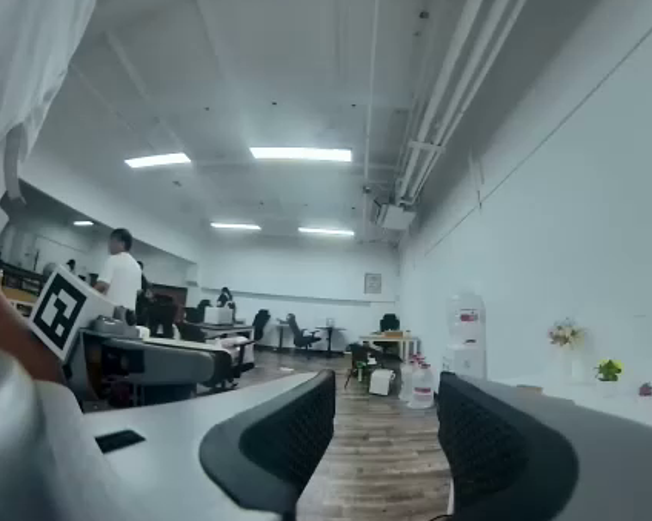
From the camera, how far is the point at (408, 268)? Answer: 4.93 m
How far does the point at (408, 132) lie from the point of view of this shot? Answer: 2.45 m
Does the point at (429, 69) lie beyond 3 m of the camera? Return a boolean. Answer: False
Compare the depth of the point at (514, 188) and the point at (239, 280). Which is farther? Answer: The point at (239, 280)
